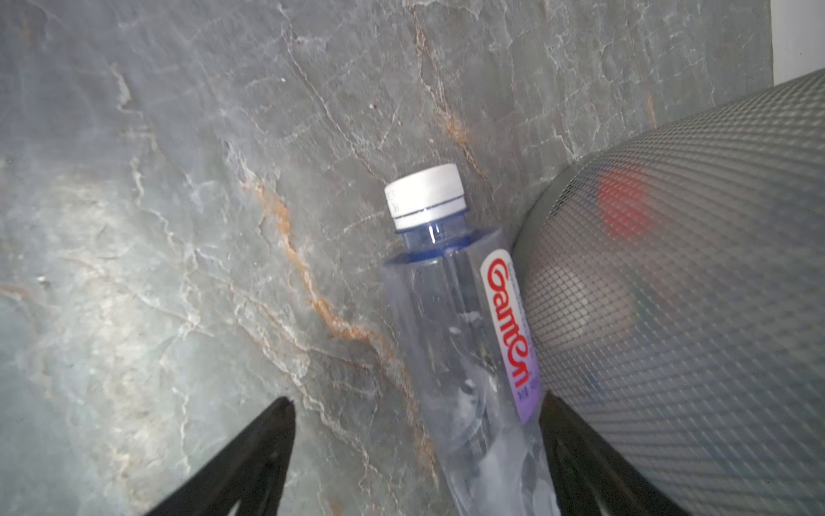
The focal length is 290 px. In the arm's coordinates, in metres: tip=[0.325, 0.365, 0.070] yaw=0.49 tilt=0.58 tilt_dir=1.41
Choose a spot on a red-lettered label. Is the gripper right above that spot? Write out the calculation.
Red-lettered label: pixel (496, 267)
Going straight down, the gripper lands at: (372, 352)
Offset right in the image ≈ 0.033 m
Offset up in the image ≈ 0.043 m
Image right, in the arm's axes = (cos(yaw), sin(yaw)) = (cos(0.49), sin(0.49)) = (0.882, 0.471)
Image up, in the arm's axes = (-sin(yaw), cos(yaw)) = (-0.471, 0.882)
Move = offset right × image right + offset up × image up = 0.033 × (0.882, 0.471) + 0.043 × (-0.471, 0.882) = (0.009, 0.053) m
New position = tip + move = (0.325, 0.365) + (0.009, 0.053) = (0.334, 0.418) m
Length of the move = √(0.009² + 0.053²) = 0.054 m
Lined up (within 0.02 m)? 0.054 ≥ 0.02, so no
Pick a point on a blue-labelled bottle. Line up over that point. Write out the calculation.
Blue-labelled bottle: pixel (451, 287)
Going straight down, the gripper lands at: (372, 352)
Offset right in the image ≈ 0.018 m
Offset up in the image ≈ 0.037 m
Image right, in the arm's axes = (cos(yaw), sin(yaw)) = (cos(0.49), sin(0.49)) = (0.882, 0.471)
Image up, in the arm's axes = (-sin(yaw), cos(yaw)) = (-0.471, 0.882)
Move = offset right × image right + offset up × image up = 0.018 × (0.882, 0.471) + 0.037 × (-0.471, 0.882) = (-0.002, 0.041) m
New position = tip + move = (0.325, 0.365) + (-0.002, 0.041) = (0.323, 0.406) m
Length of the move = √((-0.002)² + 0.041²) = 0.041 m
Lined up before the move (within 0.02 m)? 0.041 ≥ 0.02, so no
